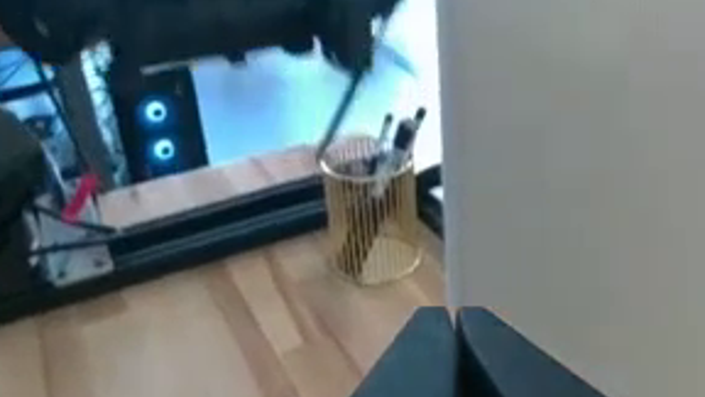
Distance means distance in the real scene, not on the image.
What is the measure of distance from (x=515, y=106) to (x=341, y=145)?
456 mm

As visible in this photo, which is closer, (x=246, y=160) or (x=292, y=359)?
(x=292, y=359)

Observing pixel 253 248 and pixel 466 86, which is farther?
pixel 253 248

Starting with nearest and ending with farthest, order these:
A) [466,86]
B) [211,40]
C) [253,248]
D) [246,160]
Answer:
[466,86] < [211,40] < [253,248] < [246,160]

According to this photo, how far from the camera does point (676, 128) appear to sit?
219mm

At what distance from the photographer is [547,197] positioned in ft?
0.806

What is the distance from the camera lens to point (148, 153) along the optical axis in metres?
2.291

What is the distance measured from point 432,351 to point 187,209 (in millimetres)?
735

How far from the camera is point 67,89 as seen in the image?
5.768ft

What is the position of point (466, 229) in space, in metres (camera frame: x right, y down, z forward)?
(0.041, 0.011, 0.284)

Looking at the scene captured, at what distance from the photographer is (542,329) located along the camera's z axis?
0.269 meters

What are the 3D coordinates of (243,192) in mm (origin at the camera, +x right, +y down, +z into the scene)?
(-111, -6, 830)

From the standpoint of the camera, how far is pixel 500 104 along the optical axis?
0.803ft

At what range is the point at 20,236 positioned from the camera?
2.198 feet

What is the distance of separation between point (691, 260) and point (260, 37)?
35.6 centimetres

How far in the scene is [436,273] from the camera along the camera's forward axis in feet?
2.250

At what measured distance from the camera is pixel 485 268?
0.919 ft

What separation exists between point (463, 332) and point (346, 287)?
0.588m

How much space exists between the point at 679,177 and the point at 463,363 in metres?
0.161

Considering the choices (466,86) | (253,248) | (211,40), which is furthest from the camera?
(253,248)

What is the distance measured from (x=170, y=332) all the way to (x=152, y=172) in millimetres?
1730

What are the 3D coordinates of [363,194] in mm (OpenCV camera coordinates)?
(10, -3, 658)
